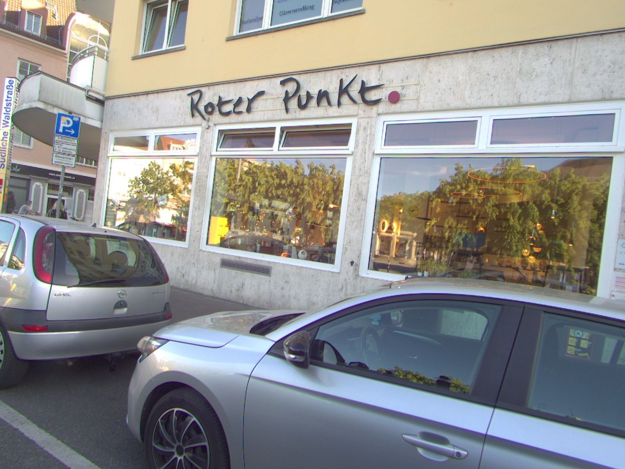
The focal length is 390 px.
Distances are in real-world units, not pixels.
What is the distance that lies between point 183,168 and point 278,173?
390cm

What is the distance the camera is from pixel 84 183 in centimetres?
2489

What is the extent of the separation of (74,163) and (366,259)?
591 cm

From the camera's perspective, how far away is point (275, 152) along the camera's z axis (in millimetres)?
7395

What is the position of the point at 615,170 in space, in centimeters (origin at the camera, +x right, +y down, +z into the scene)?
(432, -87, 578)

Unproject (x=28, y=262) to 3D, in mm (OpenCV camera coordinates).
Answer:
(-2375, 227, 3089)

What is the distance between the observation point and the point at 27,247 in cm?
317

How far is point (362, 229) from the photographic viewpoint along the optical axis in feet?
21.3

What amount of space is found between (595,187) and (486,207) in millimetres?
7621

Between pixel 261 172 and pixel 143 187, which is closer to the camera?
pixel 143 187

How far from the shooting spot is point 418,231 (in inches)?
450

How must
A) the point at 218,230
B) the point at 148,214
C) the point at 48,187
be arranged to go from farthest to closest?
the point at 48,187, the point at 148,214, the point at 218,230

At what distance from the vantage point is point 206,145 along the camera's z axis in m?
8.21

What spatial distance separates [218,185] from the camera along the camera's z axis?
8366 millimetres

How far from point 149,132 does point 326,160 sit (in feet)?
15.6

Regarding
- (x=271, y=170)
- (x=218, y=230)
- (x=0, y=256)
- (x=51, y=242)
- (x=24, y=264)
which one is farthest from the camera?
(x=271, y=170)

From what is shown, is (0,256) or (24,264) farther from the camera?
(0,256)

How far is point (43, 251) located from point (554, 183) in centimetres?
1333

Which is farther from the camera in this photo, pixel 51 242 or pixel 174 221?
pixel 174 221

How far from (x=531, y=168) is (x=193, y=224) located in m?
6.37

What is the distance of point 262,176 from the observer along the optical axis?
1403 centimetres

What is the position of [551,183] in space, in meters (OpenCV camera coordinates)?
(7.27, -1.49, 12.23)

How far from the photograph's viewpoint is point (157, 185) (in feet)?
37.1
